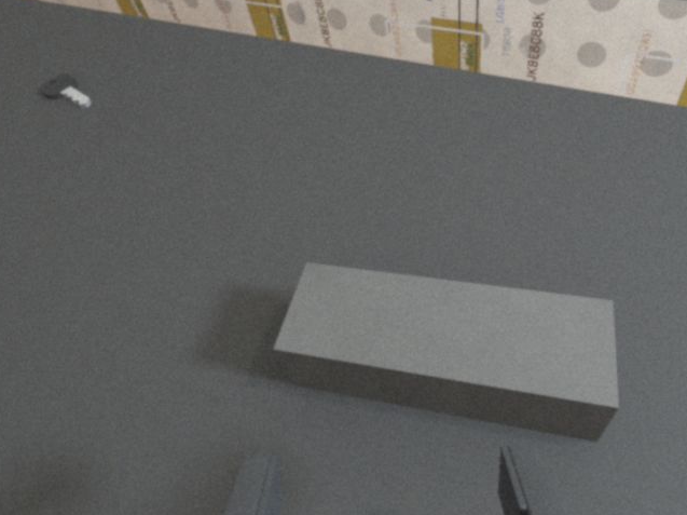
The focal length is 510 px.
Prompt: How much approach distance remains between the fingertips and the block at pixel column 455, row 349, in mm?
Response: 44 mm

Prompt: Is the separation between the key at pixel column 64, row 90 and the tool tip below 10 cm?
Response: Nope

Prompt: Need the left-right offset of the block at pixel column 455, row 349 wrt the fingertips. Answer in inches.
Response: 0.8 in right

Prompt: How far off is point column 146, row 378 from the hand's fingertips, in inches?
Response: 4.6 in

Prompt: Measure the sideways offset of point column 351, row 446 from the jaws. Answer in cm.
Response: 1.0 cm left

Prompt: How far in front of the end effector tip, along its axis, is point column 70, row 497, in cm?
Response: 4.1 cm

